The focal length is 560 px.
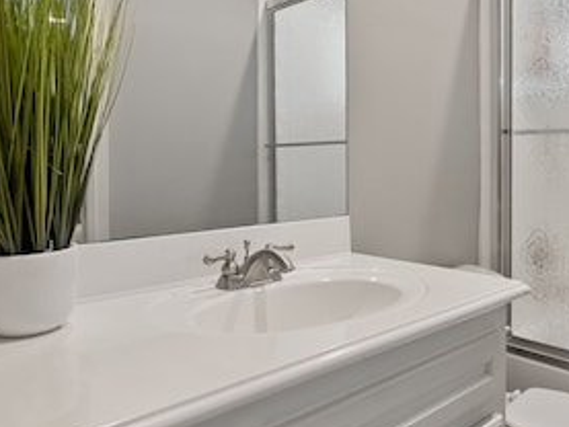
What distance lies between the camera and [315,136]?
1452 mm

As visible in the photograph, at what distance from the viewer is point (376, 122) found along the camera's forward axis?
1606mm

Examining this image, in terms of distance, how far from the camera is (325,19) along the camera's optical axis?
1446mm

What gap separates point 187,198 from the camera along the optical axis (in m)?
1.24

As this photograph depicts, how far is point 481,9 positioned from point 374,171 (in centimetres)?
84

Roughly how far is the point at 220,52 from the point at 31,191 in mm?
570

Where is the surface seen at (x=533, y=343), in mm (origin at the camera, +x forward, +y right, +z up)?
(1952, 903, -467)

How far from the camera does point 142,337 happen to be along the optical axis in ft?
2.82

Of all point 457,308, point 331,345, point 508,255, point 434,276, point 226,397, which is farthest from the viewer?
point 508,255

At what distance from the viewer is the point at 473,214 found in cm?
196

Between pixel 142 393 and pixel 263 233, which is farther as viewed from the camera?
pixel 263 233

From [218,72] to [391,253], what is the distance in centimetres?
76

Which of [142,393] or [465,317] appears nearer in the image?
[142,393]

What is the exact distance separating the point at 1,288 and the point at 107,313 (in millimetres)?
204

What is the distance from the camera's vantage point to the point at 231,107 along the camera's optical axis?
4.23 feet

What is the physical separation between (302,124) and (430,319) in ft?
2.32

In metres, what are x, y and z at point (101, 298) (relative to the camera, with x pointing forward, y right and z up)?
(1.11, -0.32, -0.15)

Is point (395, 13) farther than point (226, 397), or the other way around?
point (395, 13)

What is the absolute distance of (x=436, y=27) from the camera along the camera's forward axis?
5.81 ft

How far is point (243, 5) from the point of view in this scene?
1.30m

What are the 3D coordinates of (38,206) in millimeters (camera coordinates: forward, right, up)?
(848, -335, 15)

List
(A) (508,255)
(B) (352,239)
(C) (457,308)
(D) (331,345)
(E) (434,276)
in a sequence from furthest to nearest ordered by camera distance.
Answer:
1. (A) (508,255)
2. (B) (352,239)
3. (E) (434,276)
4. (C) (457,308)
5. (D) (331,345)

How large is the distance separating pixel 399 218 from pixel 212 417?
1.13m
